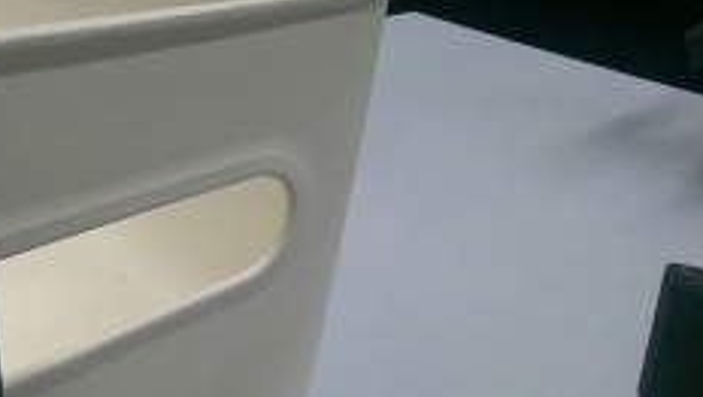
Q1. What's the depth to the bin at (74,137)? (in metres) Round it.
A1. It's roughly 0.11 metres from the lens.

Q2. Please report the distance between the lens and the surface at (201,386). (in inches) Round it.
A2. The depth is 7 inches.

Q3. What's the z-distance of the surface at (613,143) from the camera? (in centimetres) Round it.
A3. About 49 centimetres.

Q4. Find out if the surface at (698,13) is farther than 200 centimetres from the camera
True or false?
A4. False

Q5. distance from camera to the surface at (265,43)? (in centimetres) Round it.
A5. I'd say 13 centimetres.

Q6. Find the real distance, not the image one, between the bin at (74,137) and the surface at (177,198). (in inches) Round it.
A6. 1 inch

